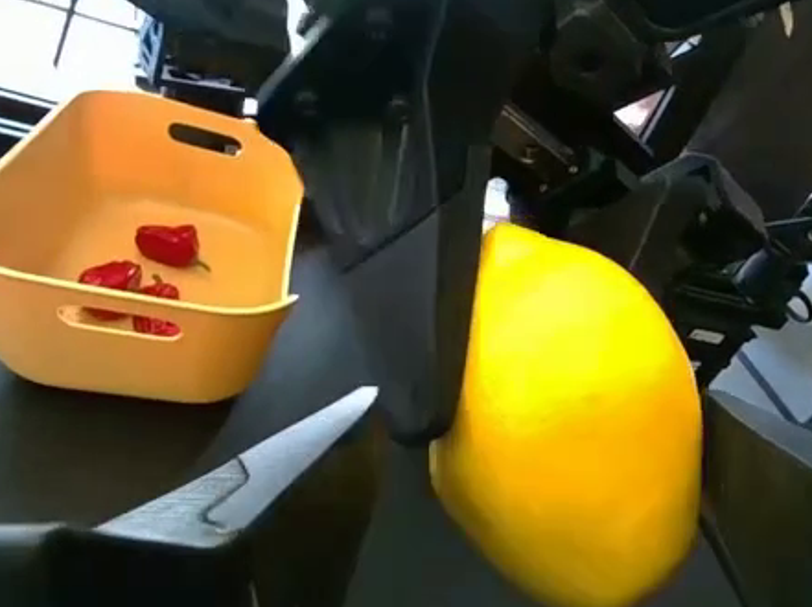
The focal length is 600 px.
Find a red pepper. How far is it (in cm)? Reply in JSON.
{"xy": [168, 243], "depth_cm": 36.7}
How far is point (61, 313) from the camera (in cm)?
24.8
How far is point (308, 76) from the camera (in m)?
0.120
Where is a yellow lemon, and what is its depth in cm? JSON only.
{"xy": [568, 455], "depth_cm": 8.8}
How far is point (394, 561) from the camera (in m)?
0.284
